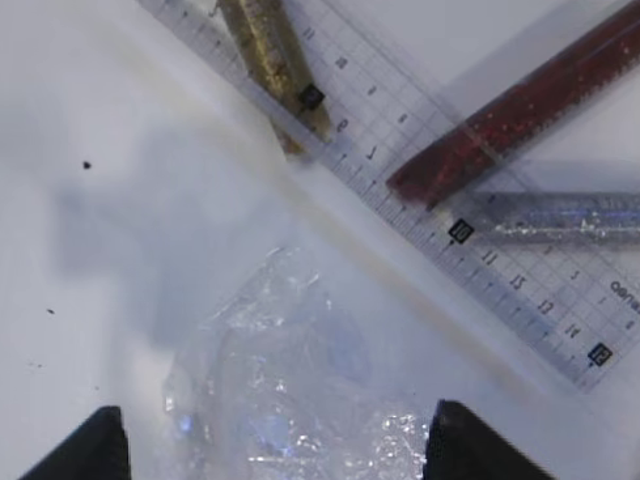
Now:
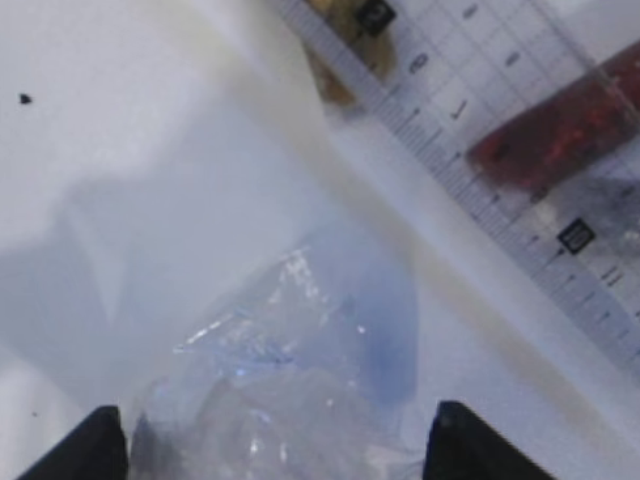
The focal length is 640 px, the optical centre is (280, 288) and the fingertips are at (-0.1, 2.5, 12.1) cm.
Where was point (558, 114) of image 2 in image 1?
[438, 152]
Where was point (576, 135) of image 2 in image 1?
[452, 164]
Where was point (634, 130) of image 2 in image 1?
[490, 158]
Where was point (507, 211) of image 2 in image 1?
[411, 217]
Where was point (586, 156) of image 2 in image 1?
[462, 178]
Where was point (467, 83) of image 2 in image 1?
[375, 135]
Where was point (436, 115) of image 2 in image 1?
[357, 157]
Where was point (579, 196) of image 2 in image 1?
[460, 205]
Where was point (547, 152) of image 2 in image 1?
[434, 176]
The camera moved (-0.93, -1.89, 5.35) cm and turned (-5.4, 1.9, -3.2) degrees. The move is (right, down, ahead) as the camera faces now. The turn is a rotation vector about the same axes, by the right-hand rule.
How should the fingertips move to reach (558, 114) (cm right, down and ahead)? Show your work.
Match in image 1: (438, 152)
Lens distortion: small
Corrected for the turn = (438, 152) rotated by (5.4, -1.9, 3.2) degrees = (428, 98)
Shift in x = 428 - 558 = -130 px
Pixels from centre = 428 - 280 = 148 px
Depth = (focal length · move right - pixels from centre · move ahead) / shift = (640 · (-0.93) - 148 · 5.35) / (-130) = (-595.2 - 791.8) / (-130) = -1387 / (-130) = 10.7 cm
Right of the camera = (x - centre x) · depth / focal length = (558 - 280) · 10.7 / 640 = 4.6 cm
Down from the camera = (y - centre y) · depth / focal length = (114 - 288) · 10.7 / 640 = -2.9 cm
From the fingertips = (right, down, depth) - fingertips = (4.6, -2.9, 10.7) - (-0.1, 2.5, 12.1) = (4.7, -5.4, -1.4) cm
Would the fingertips close on that exact spot? no
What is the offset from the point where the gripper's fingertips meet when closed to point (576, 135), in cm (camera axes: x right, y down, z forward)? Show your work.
Match in image 1: (452, 164)
Lens distortion: small
Corrected for the turn = (452, 164) rotated by (5.4, -1.9, 3.2) degrees = (441, 111)
Shift in x = 441 - 576 = -135 px
Pixels from centre = 441 - 280 = 161 px
Depth = (focal length · move right - pixels from centre · move ahead) / shift = (640 · (-0.93) - 161 · 5.35) / (-135) = (-595.2 - 861.35) / (-135) = -1456.55 / (-135) = 10.8 cm
Right of the camera = (x - centre x) · depth / focal length = (576 - 280) · 10.8 / 640 = 5.0 cm
Down from the camera = (y - centre y) · depth / focal length = (135 - 288) · 10.8 / 640 = -2.6 cm
From the fingertips = (right, down, depth) - fingertips = (5.0, -2.6, 10.8) - (-0.1, 2.5, 12.1) = (5.1, -5.1, -1.3) cm
Would the fingertips close on that exact spot? no
